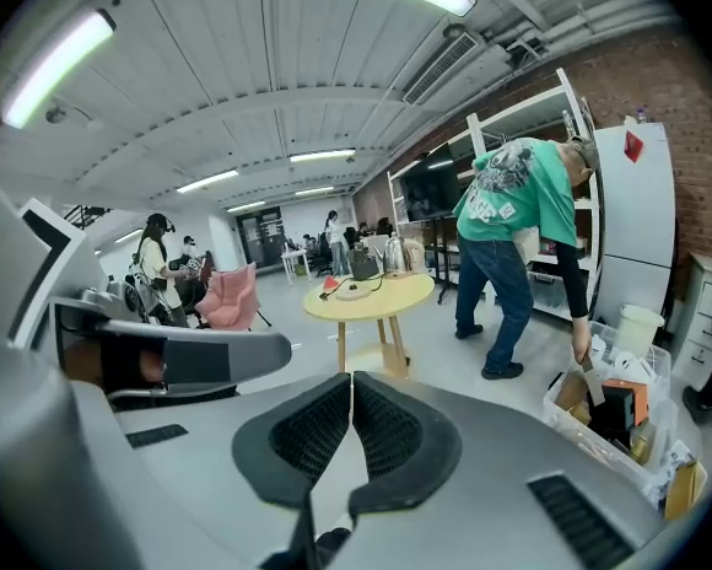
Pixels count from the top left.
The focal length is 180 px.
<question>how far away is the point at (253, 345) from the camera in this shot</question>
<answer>94 mm.</answer>
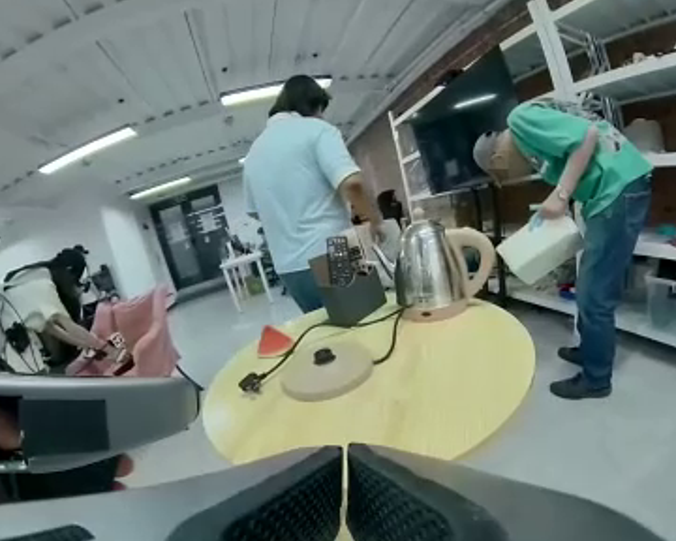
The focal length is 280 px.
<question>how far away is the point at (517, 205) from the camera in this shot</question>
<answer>2406 mm.</answer>
